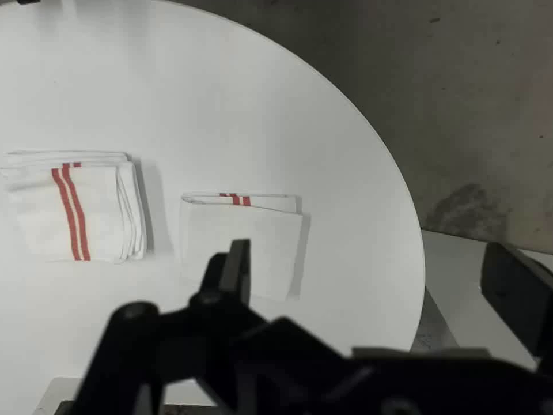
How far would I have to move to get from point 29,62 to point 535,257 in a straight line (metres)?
1.503
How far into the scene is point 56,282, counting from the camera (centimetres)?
67.0
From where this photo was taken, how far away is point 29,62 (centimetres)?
53.2
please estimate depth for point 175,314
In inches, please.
4.6
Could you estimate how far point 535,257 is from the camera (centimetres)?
140.2
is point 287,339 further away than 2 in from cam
Yes
